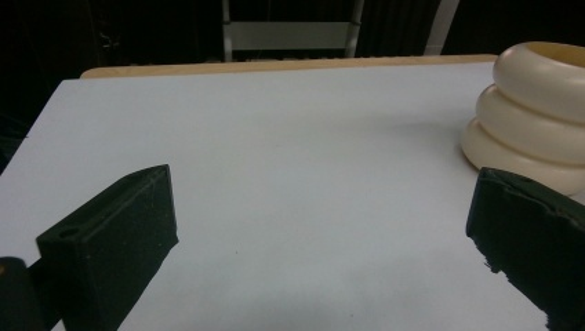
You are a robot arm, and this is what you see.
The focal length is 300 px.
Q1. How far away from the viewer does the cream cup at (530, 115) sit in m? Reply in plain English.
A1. I'd estimate 0.218 meters.

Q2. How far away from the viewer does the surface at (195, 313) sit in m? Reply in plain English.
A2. I'd estimate 0.152 meters.

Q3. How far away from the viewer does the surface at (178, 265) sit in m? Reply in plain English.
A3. I'd estimate 0.172 meters.

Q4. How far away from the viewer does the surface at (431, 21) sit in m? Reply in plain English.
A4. I'd estimate 2.228 meters.

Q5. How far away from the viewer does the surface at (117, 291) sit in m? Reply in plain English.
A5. I'd estimate 0.064 meters.

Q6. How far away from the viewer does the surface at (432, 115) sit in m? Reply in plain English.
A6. I'd estimate 0.348 meters.

